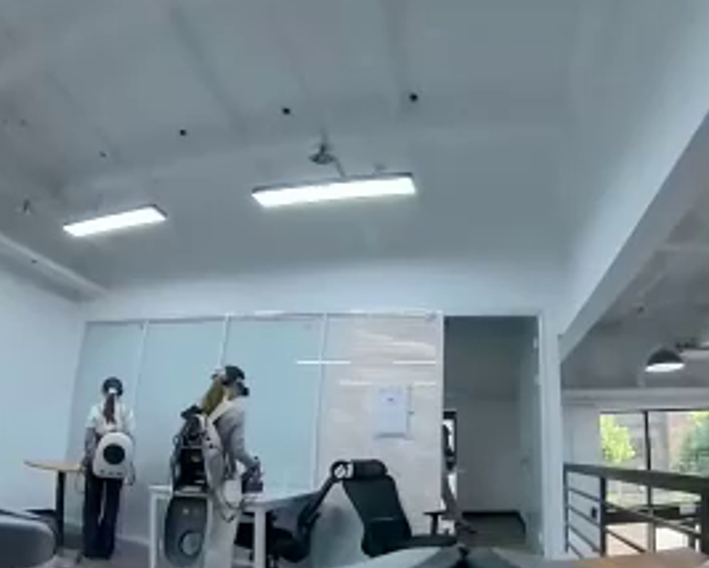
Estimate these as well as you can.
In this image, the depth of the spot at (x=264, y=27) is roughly 2.74 meters.
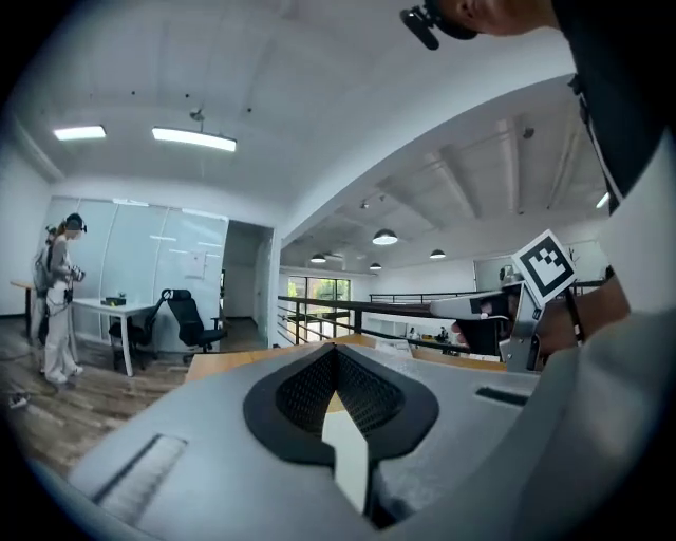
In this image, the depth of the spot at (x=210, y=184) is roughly 2.33 meters.
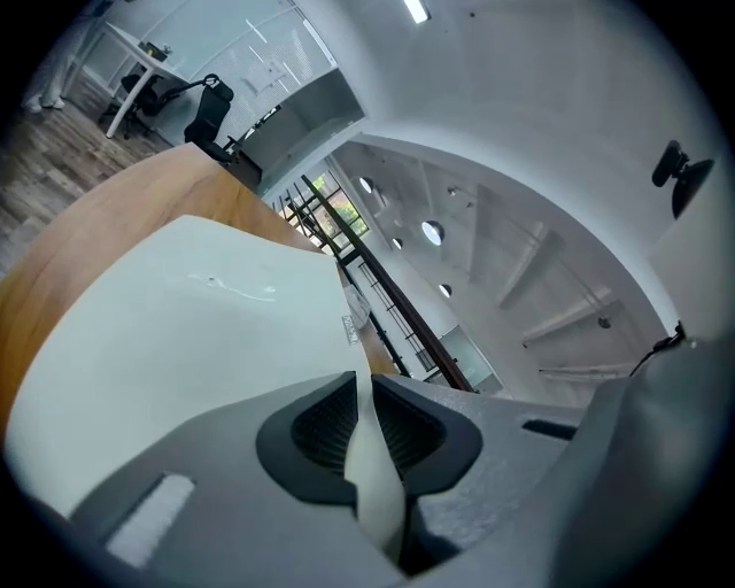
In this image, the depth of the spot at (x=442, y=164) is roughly 1.41 meters.
